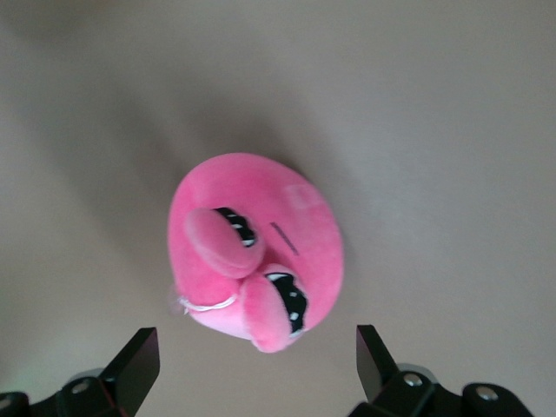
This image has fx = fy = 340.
Q1. need to line up on the toy, how much each way
a) 1 centimetre left, 3 centimetres up b) 1 centimetre left, 3 centimetres down
A1. a)

Q2. gripper pushed 20 centimetres where it points... still short of the toy?
a) Yes b) No
A2. b)

